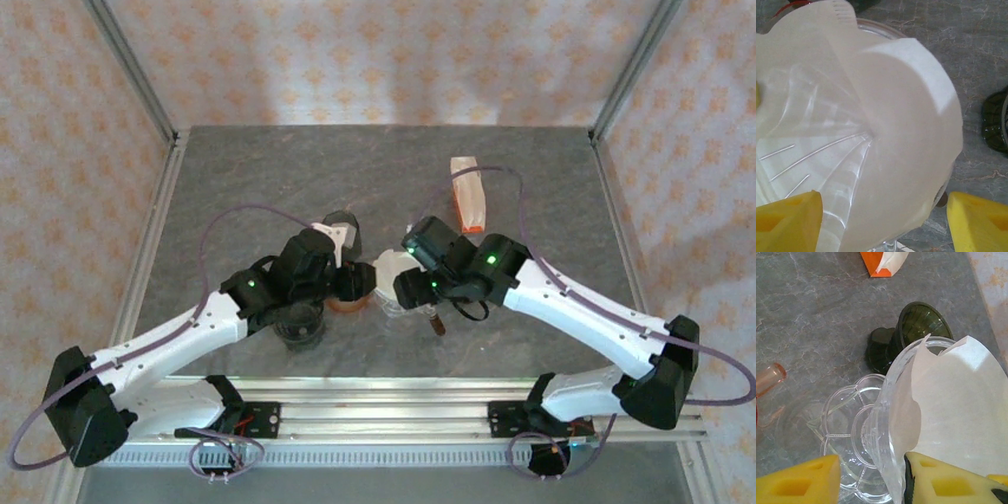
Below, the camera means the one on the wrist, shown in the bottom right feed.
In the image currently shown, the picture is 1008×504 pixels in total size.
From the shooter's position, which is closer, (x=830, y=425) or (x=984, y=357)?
(x=984, y=357)

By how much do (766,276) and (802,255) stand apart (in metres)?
0.065

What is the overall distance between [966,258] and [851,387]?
598mm

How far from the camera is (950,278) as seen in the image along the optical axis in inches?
21.14

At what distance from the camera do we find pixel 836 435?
6.35 inches

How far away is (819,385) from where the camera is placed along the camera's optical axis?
0.912 feet

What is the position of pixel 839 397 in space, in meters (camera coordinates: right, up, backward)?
(-0.032, -0.014, -0.168)

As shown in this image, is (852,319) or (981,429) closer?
(981,429)

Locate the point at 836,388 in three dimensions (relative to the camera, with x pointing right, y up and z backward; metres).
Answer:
(-0.060, -0.014, -0.291)

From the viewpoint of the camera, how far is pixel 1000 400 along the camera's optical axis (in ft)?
0.487

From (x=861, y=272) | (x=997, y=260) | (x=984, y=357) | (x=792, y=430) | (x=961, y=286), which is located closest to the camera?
(x=984, y=357)

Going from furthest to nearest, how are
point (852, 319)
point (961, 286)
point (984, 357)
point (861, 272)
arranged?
point (961, 286)
point (861, 272)
point (852, 319)
point (984, 357)

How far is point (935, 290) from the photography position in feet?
1.595

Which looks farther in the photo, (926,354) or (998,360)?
(998,360)

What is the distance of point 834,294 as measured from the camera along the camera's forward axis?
32.2cm

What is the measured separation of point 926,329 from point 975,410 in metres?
0.207

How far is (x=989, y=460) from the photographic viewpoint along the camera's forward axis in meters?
0.148

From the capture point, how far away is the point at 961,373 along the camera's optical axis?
141mm

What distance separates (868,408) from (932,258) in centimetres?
45.4

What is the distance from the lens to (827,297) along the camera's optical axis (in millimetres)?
314

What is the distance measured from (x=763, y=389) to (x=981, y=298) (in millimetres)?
587

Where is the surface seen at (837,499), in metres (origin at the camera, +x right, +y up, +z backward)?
(-0.017, -0.047, -0.086)

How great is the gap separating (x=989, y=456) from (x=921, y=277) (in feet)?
1.326
